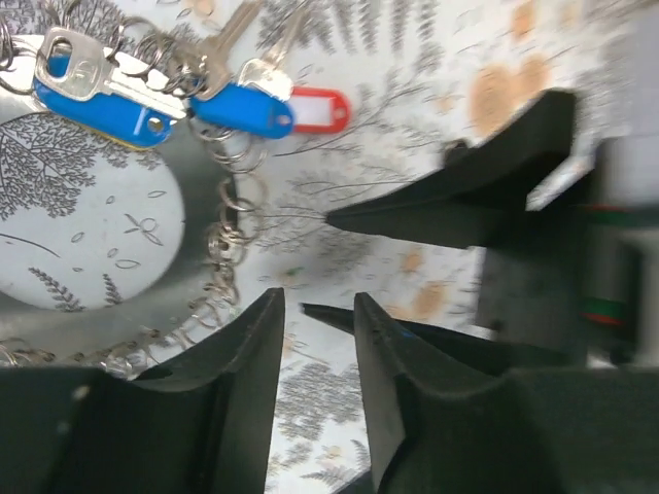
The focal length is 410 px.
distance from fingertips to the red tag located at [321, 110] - 4.4 inches
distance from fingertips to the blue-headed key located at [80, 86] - 4.8 inches
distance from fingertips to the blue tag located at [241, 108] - 3.8 inches
